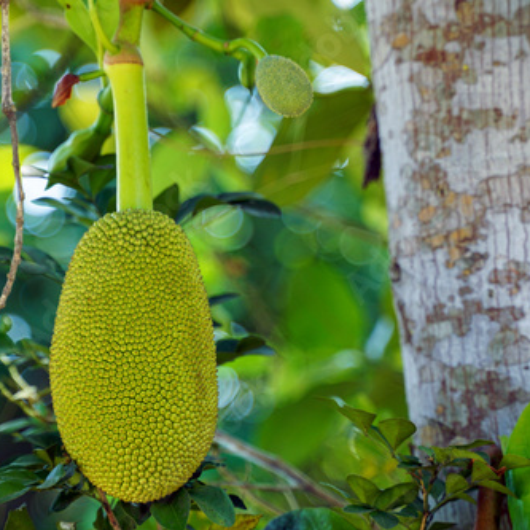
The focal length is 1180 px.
Report the point-to-point distance between the jackfruit stem located at [131, 128] and the twig located at [276, 467].
A) 0.6 m
B) 1.2 m
-> A
Which would measure longer end to end, the jackfruit located at [136, 357] or the jackfruit stem located at [131, 128]?
A) the jackfruit
B) the jackfruit stem
-> A
Does the width of the jackfruit located at [136, 357] exceed 0.08 m?
A) Yes
B) No
-> A
With the gripper opened to 0.029 m, will the twig located at [276, 467] fit between the fingers?
A) No
B) Yes
-> B
the jackfruit stem located at [131, 128] broader than 0.059 m
A) No
B) Yes
-> A
